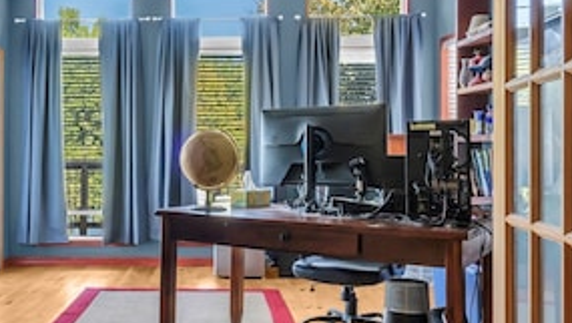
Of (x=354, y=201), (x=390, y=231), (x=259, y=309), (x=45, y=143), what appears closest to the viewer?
(x=390, y=231)

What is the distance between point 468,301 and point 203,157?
69.5 inches

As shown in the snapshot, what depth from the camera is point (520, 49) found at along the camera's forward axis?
1.48m

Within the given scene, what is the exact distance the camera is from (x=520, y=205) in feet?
4.88

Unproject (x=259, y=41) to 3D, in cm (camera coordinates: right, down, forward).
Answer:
(-25, -106, 531)

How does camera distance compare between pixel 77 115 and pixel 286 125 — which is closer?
pixel 286 125

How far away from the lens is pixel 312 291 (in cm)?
448

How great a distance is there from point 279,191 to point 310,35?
4.64 feet

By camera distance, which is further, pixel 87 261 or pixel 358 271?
pixel 87 261

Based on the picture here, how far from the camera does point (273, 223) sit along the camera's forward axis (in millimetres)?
2582

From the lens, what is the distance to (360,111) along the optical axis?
278 cm

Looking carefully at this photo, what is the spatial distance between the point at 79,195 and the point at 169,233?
9.24ft

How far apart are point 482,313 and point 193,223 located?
1.35m

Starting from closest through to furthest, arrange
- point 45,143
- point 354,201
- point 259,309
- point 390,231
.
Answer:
point 390,231 → point 354,201 → point 259,309 → point 45,143

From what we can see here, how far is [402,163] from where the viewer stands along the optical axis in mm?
2803

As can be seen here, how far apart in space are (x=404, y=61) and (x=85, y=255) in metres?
3.29

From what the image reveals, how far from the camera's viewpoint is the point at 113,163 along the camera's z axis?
5190mm

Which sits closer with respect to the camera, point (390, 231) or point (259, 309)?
point (390, 231)

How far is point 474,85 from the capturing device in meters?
4.12

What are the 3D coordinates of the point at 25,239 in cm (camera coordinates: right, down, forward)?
(-232, 70, 505)

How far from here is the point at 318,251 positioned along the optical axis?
2.52m

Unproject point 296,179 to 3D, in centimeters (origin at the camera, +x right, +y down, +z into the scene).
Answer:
(3, 9, 293)

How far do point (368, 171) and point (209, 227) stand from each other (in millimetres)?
758
